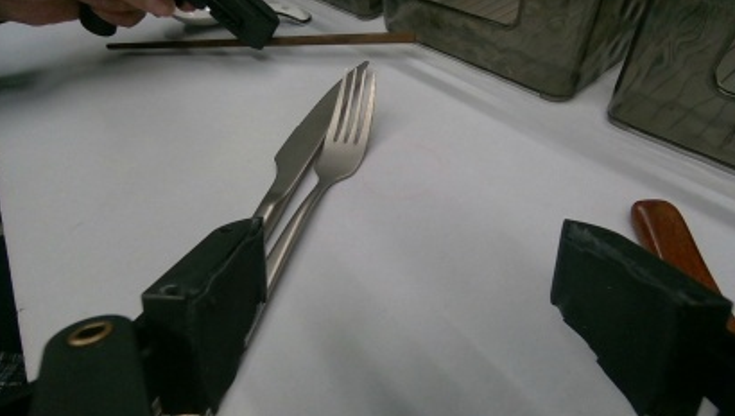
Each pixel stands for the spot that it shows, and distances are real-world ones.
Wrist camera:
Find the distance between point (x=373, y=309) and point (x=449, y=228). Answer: 47 millimeters
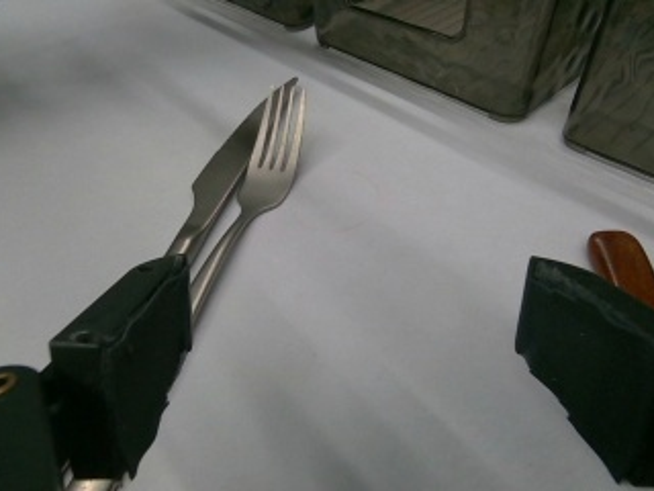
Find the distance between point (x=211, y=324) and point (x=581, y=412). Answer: 116 millimeters
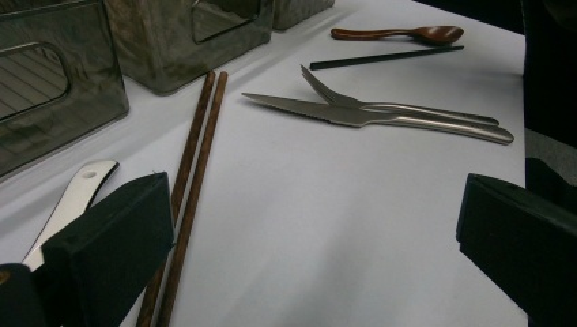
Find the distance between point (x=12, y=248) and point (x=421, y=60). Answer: 386 millimeters
